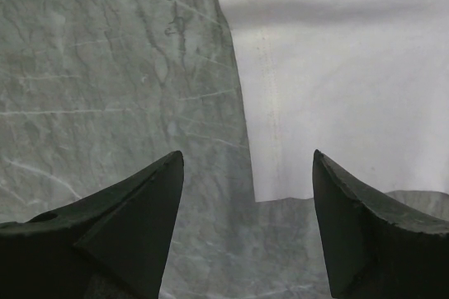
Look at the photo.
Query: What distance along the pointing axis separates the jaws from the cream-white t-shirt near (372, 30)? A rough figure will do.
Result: 3 inches
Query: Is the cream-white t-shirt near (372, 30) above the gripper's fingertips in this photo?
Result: yes
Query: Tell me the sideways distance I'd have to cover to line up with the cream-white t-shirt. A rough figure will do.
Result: right 3 inches
